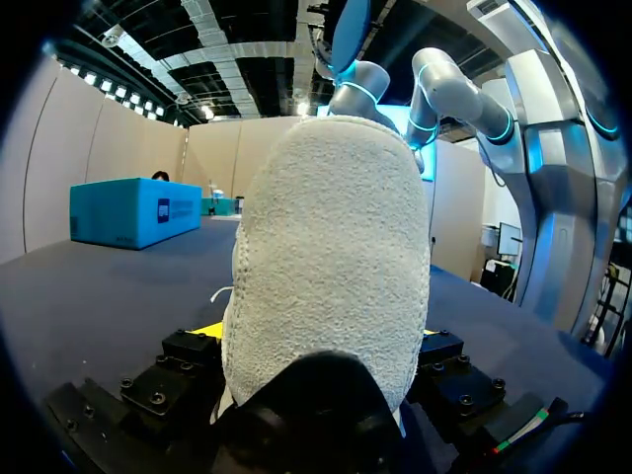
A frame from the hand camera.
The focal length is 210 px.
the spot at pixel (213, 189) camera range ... 1839 millimetres
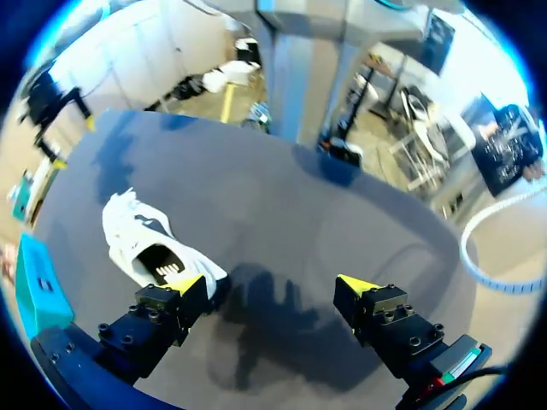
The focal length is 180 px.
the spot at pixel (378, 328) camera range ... 49 millimetres
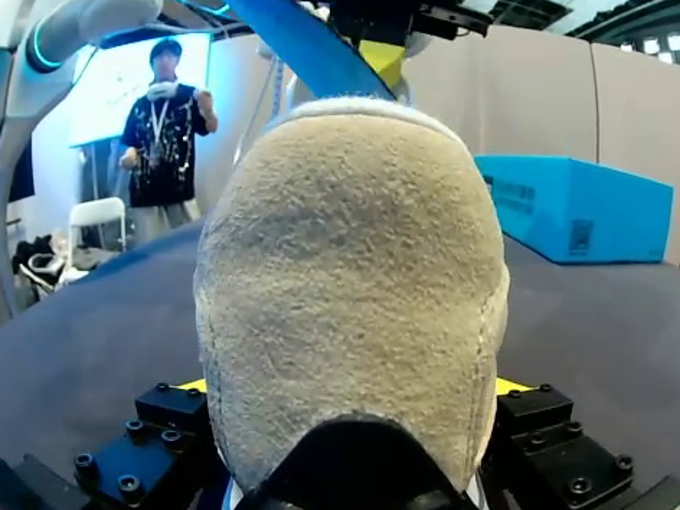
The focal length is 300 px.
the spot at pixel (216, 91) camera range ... 1745 millimetres
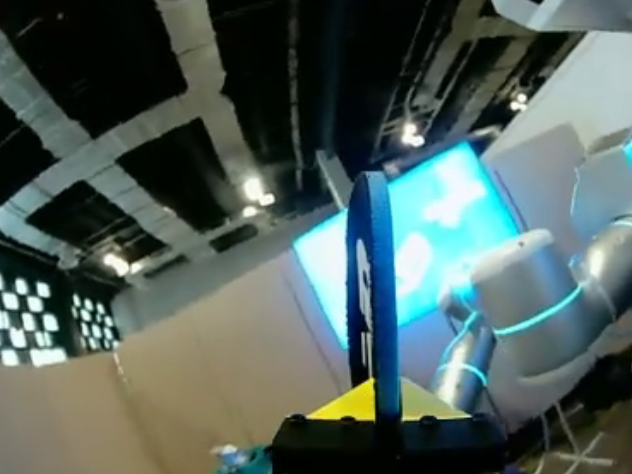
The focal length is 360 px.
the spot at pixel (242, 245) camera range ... 7628 millimetres
